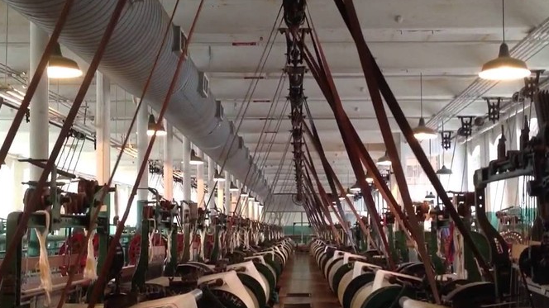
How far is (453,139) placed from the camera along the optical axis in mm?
22021

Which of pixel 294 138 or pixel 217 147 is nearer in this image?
pixel 294 138

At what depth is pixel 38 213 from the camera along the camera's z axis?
4434 millimetres

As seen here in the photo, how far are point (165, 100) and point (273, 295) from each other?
722cm

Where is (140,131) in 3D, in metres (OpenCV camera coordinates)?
(-2.94, -0.49, 14.17)

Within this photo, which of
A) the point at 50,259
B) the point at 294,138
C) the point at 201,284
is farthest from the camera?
the point at 294,138

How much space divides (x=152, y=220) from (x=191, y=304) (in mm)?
3693

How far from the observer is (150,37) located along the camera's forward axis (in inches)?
256

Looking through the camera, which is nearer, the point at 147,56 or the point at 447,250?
the point at 147,56

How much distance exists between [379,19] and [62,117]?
7.29 meters

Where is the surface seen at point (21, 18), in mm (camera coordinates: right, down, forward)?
(-3864, -2069, 9863)

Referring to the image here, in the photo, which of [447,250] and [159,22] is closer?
[159,22]

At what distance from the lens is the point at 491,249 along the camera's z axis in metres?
4.26

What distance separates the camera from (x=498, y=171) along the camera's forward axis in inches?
163

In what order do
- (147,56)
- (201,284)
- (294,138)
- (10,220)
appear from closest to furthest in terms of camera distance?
(10,220) < (201,284) < (147,56) < (294,138)

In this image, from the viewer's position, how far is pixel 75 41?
5.77 meters

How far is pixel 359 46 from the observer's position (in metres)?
3.42

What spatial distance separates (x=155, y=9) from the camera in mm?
6585

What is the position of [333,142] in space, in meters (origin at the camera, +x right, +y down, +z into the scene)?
(2.18, -0.43, 23.51)

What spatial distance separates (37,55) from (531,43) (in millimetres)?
7805

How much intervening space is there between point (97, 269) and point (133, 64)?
2.31 m

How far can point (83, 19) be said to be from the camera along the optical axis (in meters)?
5.20

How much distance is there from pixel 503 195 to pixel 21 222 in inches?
614
